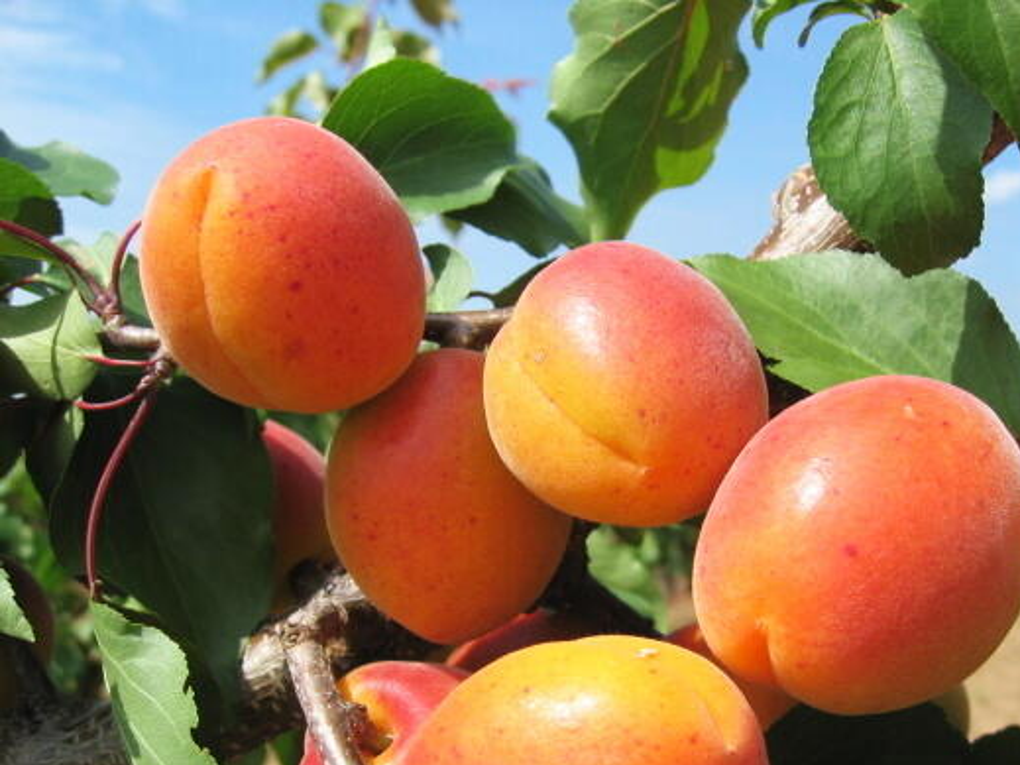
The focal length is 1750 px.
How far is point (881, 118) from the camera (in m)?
0.27
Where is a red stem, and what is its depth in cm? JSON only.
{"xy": [107, 486], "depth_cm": 28.4}
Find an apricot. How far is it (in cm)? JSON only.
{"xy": [867, 545], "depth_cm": 22.4}
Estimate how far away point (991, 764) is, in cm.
32.5
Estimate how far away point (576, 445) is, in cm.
24.4
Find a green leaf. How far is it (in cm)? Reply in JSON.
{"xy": [875, 327], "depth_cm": 27.9}
